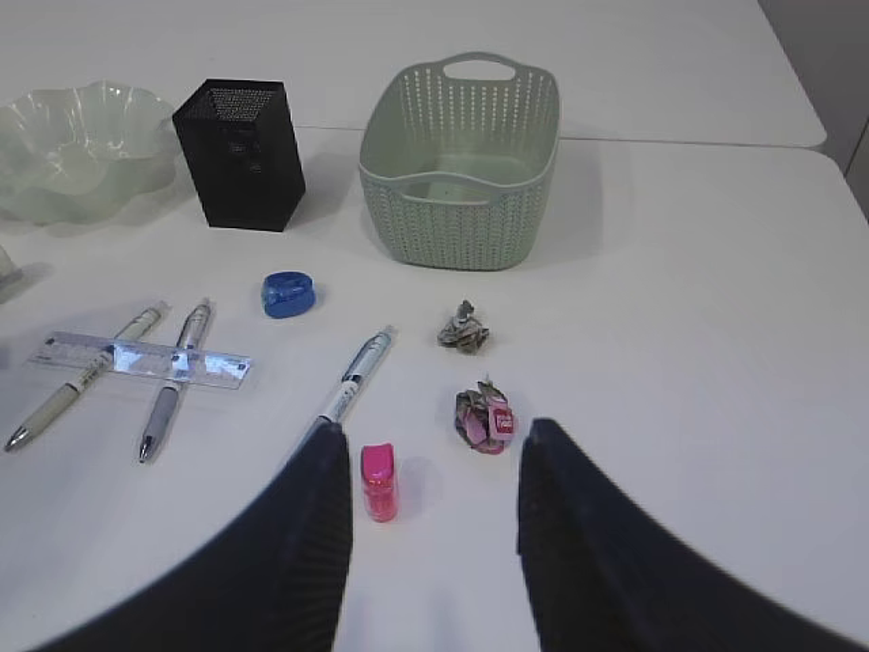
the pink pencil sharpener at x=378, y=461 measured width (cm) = 1.9
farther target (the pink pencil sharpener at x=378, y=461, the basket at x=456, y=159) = basket
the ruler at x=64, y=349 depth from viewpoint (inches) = 19.6
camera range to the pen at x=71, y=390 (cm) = 46.3
